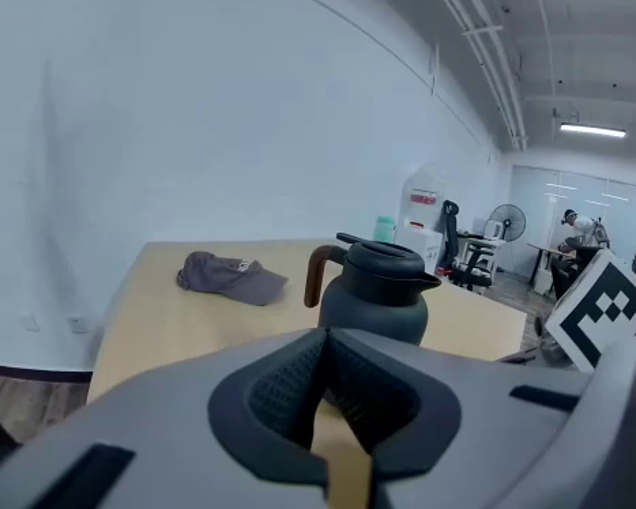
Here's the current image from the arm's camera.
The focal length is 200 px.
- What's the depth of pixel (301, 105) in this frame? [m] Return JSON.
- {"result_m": 0.869}
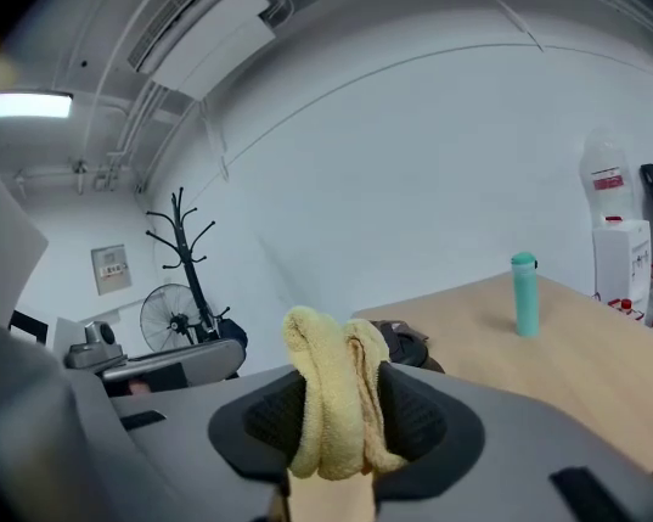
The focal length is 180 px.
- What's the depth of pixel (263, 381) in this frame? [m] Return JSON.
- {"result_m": 0.075}
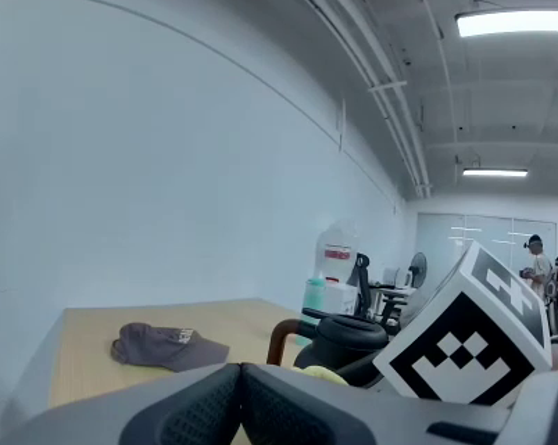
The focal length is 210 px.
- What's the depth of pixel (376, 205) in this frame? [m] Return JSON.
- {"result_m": 2.971}
